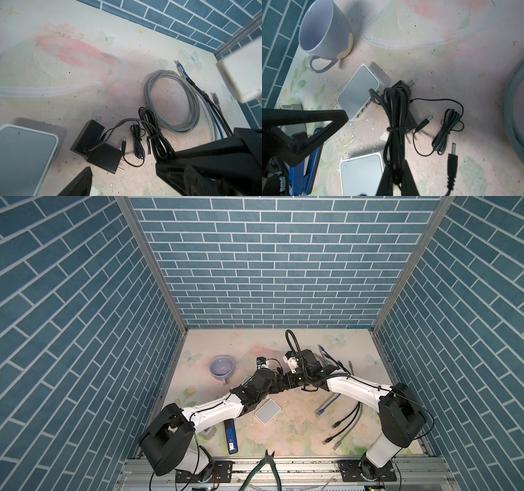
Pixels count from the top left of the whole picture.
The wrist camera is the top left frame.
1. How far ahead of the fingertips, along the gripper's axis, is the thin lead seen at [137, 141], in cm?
Approx. 11.4 centimetres.
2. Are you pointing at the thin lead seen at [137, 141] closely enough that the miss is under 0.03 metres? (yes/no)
No.
